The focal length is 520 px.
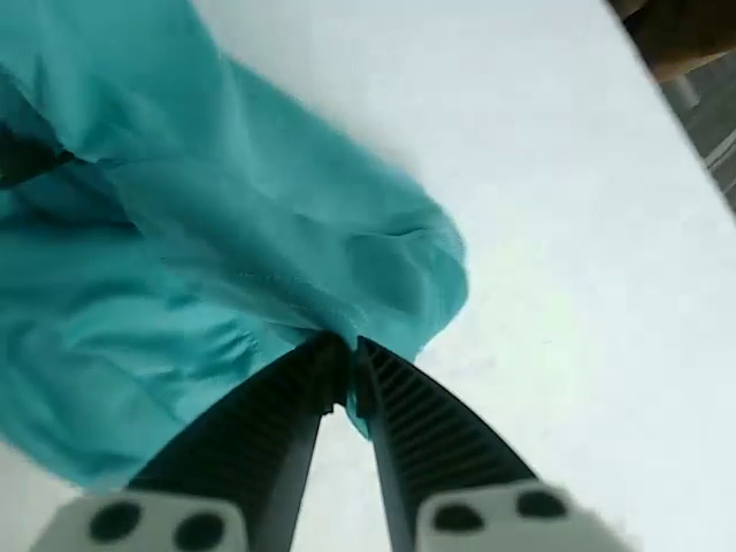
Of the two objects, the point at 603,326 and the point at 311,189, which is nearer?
the point at 311,189

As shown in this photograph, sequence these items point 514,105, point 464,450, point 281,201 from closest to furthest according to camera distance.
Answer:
point 464,450
point 281,201
point 514,105

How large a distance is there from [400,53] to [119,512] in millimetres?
276

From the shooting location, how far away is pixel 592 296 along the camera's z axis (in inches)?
12.93

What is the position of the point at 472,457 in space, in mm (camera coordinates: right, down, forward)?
(16, 32, 91)

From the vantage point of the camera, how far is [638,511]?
1.110 feet

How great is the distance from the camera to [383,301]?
0.259 metres

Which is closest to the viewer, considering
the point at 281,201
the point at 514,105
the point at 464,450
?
the point at 464,450

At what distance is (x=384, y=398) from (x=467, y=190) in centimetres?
21.5

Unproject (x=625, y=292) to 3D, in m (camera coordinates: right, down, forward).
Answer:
(0.159, 0.010, 0.336)

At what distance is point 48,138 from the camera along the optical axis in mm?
227

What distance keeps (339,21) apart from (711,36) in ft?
2.114

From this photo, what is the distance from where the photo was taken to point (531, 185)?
0.317 meters

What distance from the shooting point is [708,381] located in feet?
1.162

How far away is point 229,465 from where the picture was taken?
0.088 metres

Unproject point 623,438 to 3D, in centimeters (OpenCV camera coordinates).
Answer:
(15.8, 10.4, 33.5)

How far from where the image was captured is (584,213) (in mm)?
327

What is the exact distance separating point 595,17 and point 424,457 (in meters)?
0.336

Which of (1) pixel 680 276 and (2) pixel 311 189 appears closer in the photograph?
(2) pixel 311 189

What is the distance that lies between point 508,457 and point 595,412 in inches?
10.62

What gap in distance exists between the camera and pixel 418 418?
10.2cm

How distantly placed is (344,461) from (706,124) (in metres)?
1.474
